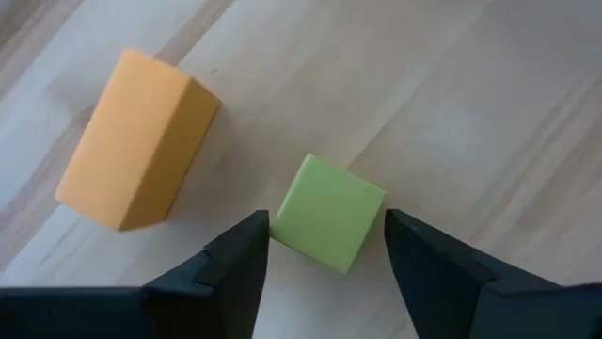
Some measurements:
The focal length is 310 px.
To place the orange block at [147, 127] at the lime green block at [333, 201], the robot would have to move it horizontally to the right in the image.
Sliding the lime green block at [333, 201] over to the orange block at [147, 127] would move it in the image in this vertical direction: up.
